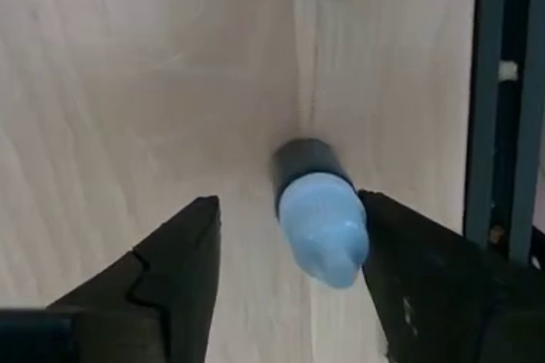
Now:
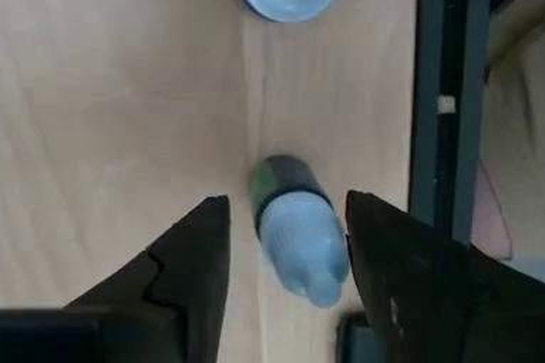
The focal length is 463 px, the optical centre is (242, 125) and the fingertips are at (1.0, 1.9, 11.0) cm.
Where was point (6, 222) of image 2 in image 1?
[59, 191]
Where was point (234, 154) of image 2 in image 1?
[280, 124]
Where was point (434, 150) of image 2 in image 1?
[494, 120]
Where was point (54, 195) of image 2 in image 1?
[105, 164]
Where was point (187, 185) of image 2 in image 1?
[231, 156]
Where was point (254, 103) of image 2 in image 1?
[304, 69]
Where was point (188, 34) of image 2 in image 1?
[237, 0]
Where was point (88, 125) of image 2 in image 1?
[137, 95]
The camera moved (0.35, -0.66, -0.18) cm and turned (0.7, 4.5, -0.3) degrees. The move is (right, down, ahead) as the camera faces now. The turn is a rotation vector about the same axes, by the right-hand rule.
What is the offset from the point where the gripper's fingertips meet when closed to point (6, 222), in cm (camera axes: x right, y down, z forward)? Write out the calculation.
In image 1: (59, 191)
Lens distortion: small
Corrected for the turn = (59, 191) rotated by (-0.7, -4.5, 0.3) degrees = (15, 198)
Parallax in y = 198 - 222 = -24 px
Pixels from centre = 198 - 125 = 73 px
Depth = (focal length × move down - pixels from centre × move ahead) / parallax = (463 × (-0.66) - 73 × (-0.18)) / (-24) = (-305.58 - (-13.14)) / (-24) = -292.44 / (-24) = 12.2 cm
Right of the camera = (x - centre x) × depth / focal length = (6 - 242) × 12.2 / 463 = -6.2 cm
Down from the camera = (y - centre y) × depth / focal length = (222 - 125) × 12.2 / 463 = 2.6 cm
Offset = (right, down, depth) - fingertips = (-6.2, 2.6, 12.2) - (1.0, 1.9, 11.0) = (-7.2, 0.7, 1.2) cm
Is that point where the fingertips would close? no
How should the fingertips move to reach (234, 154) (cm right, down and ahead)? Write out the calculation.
In image 1: (280, 124)
Lens distortion: small
Corrected for the turn = (280, 124) rotated by (-0.7, -4.5, 0.3) degrees = (244, 130)
Parallax in y = 130 - 154 = -24 px
Pixels from centre = 130 - 125 = 5 px
Depth = (focal length × move down - pixels from centre × move ahead) / parallax = (463 × (-0.66) - 5 × (-0.18)) / (-24) = (-305.58 - (-0.9)) / (-24) = -304.68 / (-24) = 12.7 cm
Right of the camera = (x - centre x) × depth / focal length = (234 - 242) × 12.7 / 463 = -0.2 cm
Down from the camera = (y - centre y) × depth / focal length = (154 - 125) × 12.7 / 463 = 0.8 cm
Offset = (right, down, depth) - fingertips = (-0.2, 0.8, 12.7) - (1.0, 1.9, 11.0) = (-1.2, -1.1, 1.7) cm
Is that point where the fingertips would close? no
